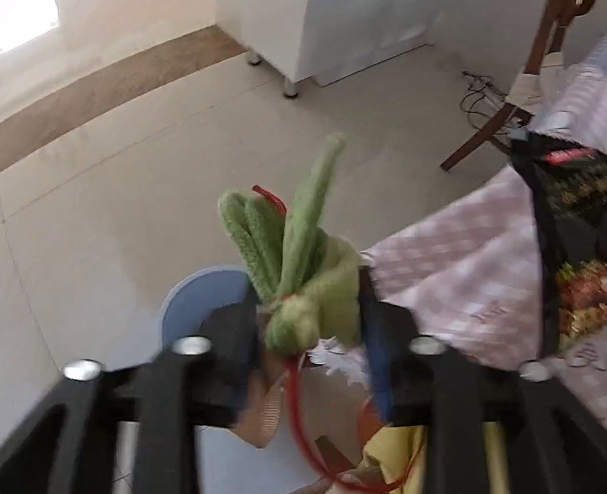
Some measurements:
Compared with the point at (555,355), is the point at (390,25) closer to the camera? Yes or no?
No
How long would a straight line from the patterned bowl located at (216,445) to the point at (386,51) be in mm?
I don't see the patterned bowl anywhere in the frame.
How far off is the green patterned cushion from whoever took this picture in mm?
I don't see any green patterned cushion in this image.
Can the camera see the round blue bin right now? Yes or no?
Yes
